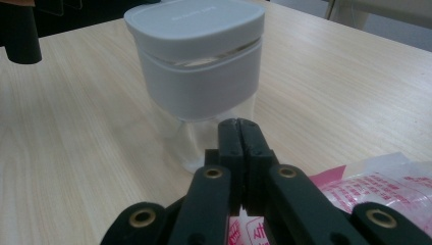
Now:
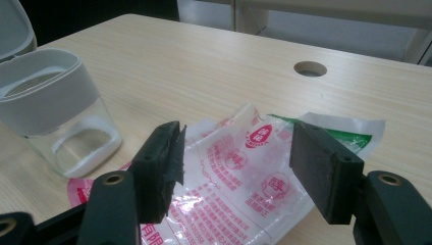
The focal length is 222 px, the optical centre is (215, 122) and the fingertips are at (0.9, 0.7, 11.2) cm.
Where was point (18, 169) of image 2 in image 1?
[134, 141]
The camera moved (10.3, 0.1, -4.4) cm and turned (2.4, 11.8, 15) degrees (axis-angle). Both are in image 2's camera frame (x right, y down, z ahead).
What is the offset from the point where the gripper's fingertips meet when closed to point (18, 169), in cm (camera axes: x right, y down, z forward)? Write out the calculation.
Match in image 1: (134, 141)
Lens distortion: small
Corrected for the turn = (134, 141) rotated by (-2.4, -11.8, -15) degrees = (87, 182)
Shift in x = 87 - 18 = 69 px
Pixels from centre = 87 - 215 = -128 px
Depth = (focal length * move right - pixels from centre * move ahead) / shift = (222 * 10.3 - (-128) * (-4.4)) / 69 = (2286.6 - 563.2) / 69 = 1723.4 / 69 = 25.0 cm
Right of the camera ~ -22.4 cm
Down from the camera ~ 5.4 cm
From the fingertips = (right, down, depth) - fingertips = (-22.4, 5.4, 25.0) - (0.9, 0.7, 11.2) = (-23.3, 4.7, 13.8) cm
If I closed now, would that point be between the fingertips? no
